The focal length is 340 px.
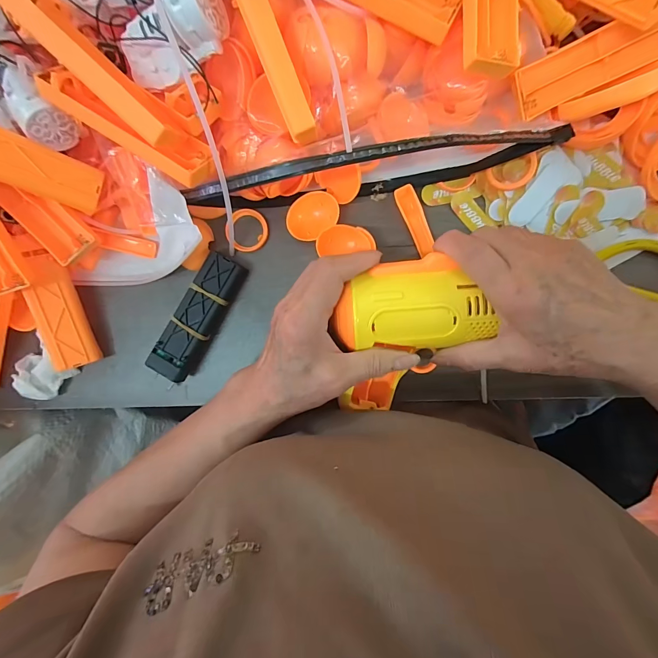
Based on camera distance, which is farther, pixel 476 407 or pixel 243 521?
pixel 476 407

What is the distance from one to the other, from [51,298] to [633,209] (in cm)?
46.2

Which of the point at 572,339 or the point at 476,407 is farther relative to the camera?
the point at 476,407

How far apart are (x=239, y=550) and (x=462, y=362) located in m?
0.17

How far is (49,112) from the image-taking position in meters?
0.23

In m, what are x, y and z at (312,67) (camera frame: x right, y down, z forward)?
(-0.011, -0.169, 0.220)

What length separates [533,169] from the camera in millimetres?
259

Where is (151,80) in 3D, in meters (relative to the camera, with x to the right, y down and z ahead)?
(-0.117, -0.164, 0.225)

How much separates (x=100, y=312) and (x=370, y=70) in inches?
11.34

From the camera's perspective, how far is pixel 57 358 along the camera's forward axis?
276 mm

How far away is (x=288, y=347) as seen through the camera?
0.702 ft

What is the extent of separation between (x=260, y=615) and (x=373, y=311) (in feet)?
0.52

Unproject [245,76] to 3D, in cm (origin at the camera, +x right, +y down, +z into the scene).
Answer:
(-5.5, -16.4, 22.1)

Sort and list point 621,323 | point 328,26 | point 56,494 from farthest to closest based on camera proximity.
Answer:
point 56,494, point 328,26, point 621,323

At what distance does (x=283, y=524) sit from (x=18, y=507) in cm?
30.7

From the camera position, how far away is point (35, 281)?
0.26 m

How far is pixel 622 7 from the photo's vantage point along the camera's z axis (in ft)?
0.67

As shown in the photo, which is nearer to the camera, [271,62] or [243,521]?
[243,521]

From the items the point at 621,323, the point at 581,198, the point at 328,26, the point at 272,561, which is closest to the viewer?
the point at 272,561

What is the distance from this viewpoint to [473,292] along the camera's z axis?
0.21 m

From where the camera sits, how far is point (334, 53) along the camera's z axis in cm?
21.4

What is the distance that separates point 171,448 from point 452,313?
0.735ft

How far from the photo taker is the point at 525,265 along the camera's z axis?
0.633ft
